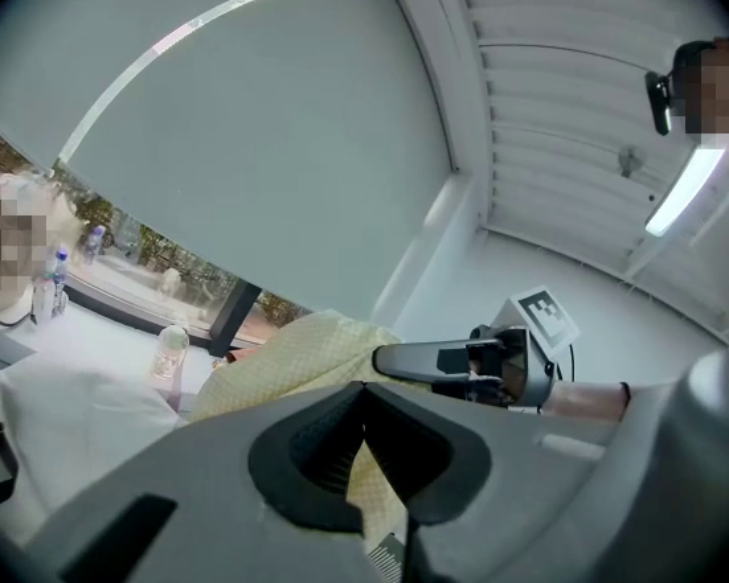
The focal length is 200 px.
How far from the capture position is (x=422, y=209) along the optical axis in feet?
5.182

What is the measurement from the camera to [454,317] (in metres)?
2.264

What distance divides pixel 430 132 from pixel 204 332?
1.964 metres

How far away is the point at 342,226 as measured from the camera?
1016mm

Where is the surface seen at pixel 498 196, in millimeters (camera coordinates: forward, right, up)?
(2039, 1646, 1158)

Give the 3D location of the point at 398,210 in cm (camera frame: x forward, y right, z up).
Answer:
(133.6, 24.4, 57.0)

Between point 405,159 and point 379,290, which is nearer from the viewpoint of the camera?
point 405,159

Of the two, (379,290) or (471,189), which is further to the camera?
(471,189)

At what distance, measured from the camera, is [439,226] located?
1.608 meters

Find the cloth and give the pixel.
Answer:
(295, 354)

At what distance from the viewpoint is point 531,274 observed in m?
2.010

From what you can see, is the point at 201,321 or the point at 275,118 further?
the point at 201,321

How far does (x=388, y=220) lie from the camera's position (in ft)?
4.227

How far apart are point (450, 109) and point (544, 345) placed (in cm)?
191.7

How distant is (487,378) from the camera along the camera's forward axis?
5.53 inches

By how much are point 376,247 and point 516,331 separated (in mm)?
1205

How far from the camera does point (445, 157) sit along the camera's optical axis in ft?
5.094

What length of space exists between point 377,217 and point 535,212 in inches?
83.55
